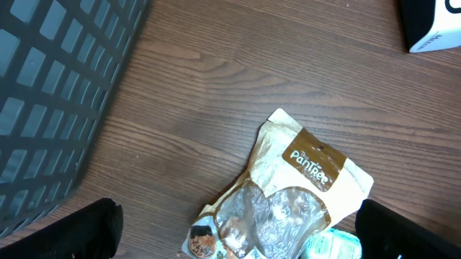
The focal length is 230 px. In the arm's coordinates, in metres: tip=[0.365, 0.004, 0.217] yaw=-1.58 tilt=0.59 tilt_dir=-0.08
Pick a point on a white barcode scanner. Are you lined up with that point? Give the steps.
White barcode scanner: at (431, 16)
Going straight down, the gripper lands at: (222, 176)
Offset right in the image ≈ 0.261 m
Offset up in the image ≈ 0.206 m
Image right, in the arm's axes = (cos(yaw), sin(yaw)) = (cos(-1.58), sin(-1.58)) = (-0.009, -1.000)
Image up, in the arm's axes = (-sin(yaw), cos(yaw)) = (1.000, -0.009)
Move = offset right · image right + offset up · image up = 0.261 · (-0.009, -1.000) + 0.206 · (1.000, -0.009) = (0.204, -0.263) m
Goal = tip + move = (0.365, 0.004) + (0.204, -0.263) = (0.569, -0.259) m
Distance to move = √(0.204² + (-0.263)²) = 0.333 m
Lined up (within 0.02 m)? 0.333 ≥ 0.02, so no
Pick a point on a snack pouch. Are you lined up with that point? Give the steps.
Snack pouch: at (301, 187)
Going straight down, the gripper lands at: (222, 176)
Offset right in the image ≈ 0.095 m
Offset up in the image ≈ -0.009 m
Image right, in the arm's axes = (cos(yaw), sin(yaw)) = (cos(-1.58), sin(-1.58)) = (-0.009, -1.000)
Image up, in the arm's axes = (-sin(yaw), cos(yaw)) = (1.000, -0.009)
Move = offset right · image right + offset up · image up = 0.095 · (-0.009, -1.000) + (-0.009) · (1.000, -0.009) = (-0.010, -0.095) m
Goal = tip + move = (0.365, 0.004) + (-0.010, -0.095) = (0.355, -0.091) m
Distance to move = √((-0.010)² + (-0.095)²) = 0.096 m
Lined up (within 0.02 m)? 0.096 ≥ 0.02, so no
